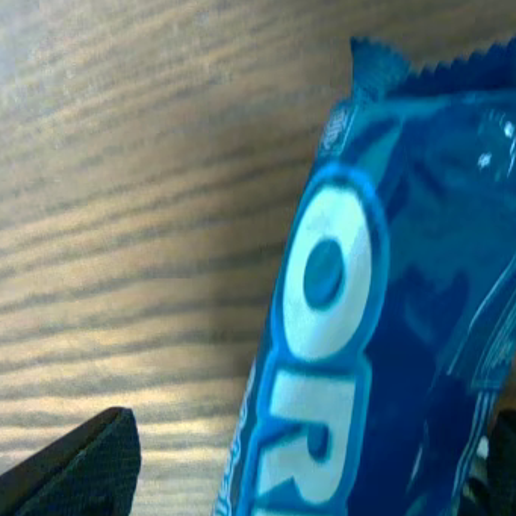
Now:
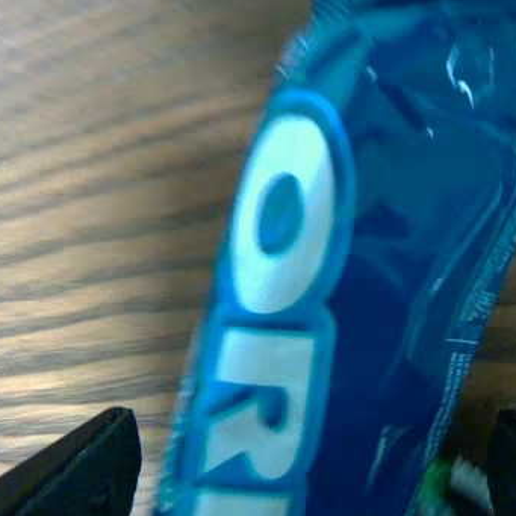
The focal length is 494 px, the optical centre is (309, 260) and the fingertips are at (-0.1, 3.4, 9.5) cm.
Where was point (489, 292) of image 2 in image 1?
[512, 339]
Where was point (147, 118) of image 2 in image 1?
[203, 170]
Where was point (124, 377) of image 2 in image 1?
[184, 401]
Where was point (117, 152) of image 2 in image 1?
[177, 198]
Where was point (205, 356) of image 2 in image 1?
[258, 393]
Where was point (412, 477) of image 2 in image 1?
[441, 506]
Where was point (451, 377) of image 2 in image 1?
[477, 416]
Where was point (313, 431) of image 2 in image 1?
[353, 463]
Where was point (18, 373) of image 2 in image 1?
[89, 394]
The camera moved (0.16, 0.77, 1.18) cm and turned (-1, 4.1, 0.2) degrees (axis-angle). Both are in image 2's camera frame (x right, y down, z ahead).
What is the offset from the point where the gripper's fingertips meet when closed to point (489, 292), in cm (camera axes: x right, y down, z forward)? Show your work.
Match in image 1: (512, 339)
Lens distortion: small
Corrected for the turn = (512, 339) rotated by (1, -4.1, -0.2) degrees = (472, 328)
Disparity in y = 328 - 292 = 36 px
Pixels from centre = 328 - 260 = 68 px
Depth = (focal length × move down - pixels from centre × move ahead) / disparity = (494 × 0.77 - 68 × 1.18) / 36 = (380.38 - 80.24) / 36 = 300.14 / 36 = 8.3 cm
Right of the camera = (x - centre x) × depth / focal length = (489 - 309) × 8.3 / 494 = 3.0 cm
Down from the camera = (y - centre y) × depth / focal length = (292 - 260) × 8.3 / 494 = 0.5 cm
From the fingertips = (right, down, depth) - fingertips = (3.0, 0.5, 8.3) - (-0.1, 3.4, 9.5) = (3.1, -2.9, -1.2) cm
Would the fingertips close on that exact spot? no
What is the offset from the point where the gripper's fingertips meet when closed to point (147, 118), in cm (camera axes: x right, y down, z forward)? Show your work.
Match in image 1: (203, 170)
Lens distortion: small
Corrected for the turn = (203, 170) rotated by (1, -4.1, -0.2) degrees = (165, 160)
Disparity in y = 160 - 118 = 42 px
Pixels from centre = 160 - 260 = -100 px
Depth = (focal length × move down - pixels from centre × move ahead) / disparity = (494 × 0.77 - (-100) × 1.18) / 42 = (380.38 - (-118)) / 42 = 498.38 / 42 = 11.9 cm
Right of the camera = (x - centre x) × depth / focal length = (147 - 309) × 11.9 / 494 = -3.9 cm
Down from the camera = (y - centre y) × depth / focal length = (118 - 260) × 11.9 / 494 = -3.4 cm
From the fingertips = (right, down, depth) - fingertips = (-3.9, -3.4, 11.9) - (-0.1, 3.4, 9.5) = (-3.8, -6.8, 2.4) cm
Would the fingertips close on that exact spot? no
